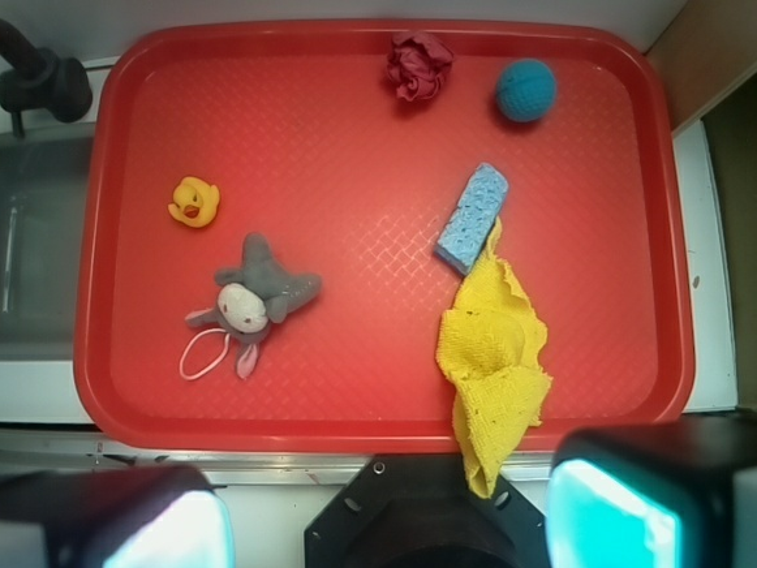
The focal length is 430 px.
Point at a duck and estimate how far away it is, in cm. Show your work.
Pixel: (193, 201)
Edge pixels: (185, 224), (204, 181)
Apparent span = √((204 - 185)² + (224 - 181)²) = 47 px
Real span ≈ 3.1 cm
Distance = focal length · real span / apparent span = 430 · 3.1 / 47 = 28.4 cm
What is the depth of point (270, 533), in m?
0.278
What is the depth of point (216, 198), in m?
0.286
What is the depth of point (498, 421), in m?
0.233
